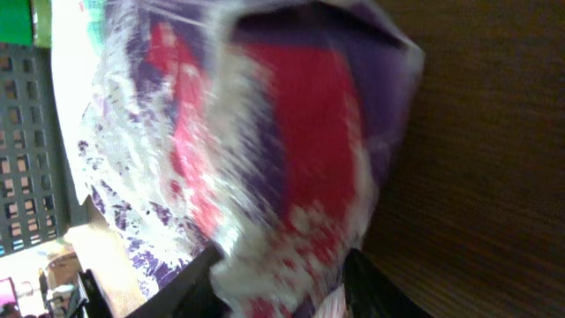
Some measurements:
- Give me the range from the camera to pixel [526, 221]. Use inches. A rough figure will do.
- 3 in
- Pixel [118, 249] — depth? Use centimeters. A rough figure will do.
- 38 cm
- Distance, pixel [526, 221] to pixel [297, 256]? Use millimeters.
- 55 mm
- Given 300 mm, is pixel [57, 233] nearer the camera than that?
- no
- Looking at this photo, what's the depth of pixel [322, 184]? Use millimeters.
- 69 mm
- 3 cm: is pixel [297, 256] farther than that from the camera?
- yes
